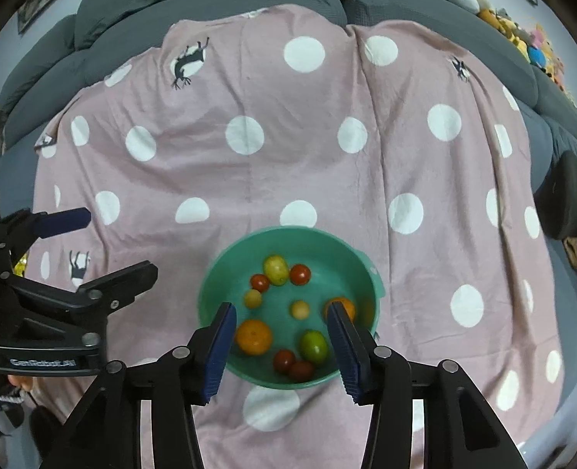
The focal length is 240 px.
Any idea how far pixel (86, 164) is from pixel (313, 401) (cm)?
~59.0 cm.
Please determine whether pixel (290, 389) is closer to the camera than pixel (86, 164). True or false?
True.
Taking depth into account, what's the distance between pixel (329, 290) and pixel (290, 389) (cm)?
~16.7 cm.
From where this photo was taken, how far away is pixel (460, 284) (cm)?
~30.7 cm.
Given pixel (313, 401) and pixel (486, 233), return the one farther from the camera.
Pixel (486, 233).
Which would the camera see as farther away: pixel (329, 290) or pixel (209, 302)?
Pixel (329, 290).
